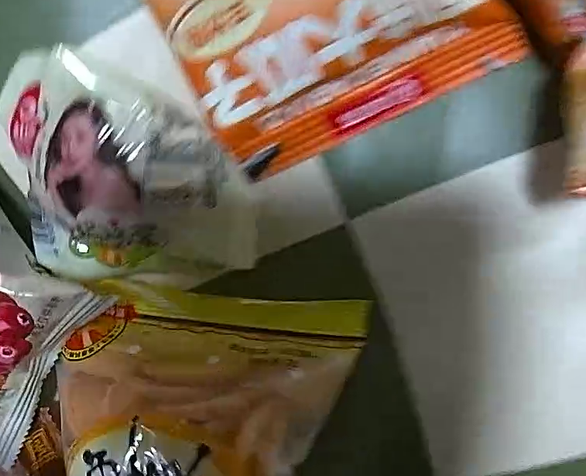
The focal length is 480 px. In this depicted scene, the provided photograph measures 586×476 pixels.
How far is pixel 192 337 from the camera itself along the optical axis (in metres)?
0.11

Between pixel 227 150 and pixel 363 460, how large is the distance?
81 mm

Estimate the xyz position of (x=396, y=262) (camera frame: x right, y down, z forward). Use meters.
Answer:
(0.023, 0.005, 0.104)

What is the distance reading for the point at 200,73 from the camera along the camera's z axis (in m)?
0.10

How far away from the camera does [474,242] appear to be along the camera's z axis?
0.332ft

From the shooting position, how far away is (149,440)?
0.10 meters

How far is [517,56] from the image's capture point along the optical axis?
0.09 meters

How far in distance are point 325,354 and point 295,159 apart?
4.4 centimetres

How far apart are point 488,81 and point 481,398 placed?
0.237 feet

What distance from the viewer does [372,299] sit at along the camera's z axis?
0.11 m

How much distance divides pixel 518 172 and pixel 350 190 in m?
0.04

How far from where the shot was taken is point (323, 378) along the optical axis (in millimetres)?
108

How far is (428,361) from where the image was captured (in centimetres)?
10.5

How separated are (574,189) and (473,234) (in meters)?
0.03

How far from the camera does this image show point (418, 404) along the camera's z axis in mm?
107

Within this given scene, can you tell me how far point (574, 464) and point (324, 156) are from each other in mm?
100

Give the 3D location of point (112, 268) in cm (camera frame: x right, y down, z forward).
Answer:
(-4.2, 0.6, 10.6)

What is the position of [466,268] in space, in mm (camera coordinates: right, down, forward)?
(39, 5, 102)
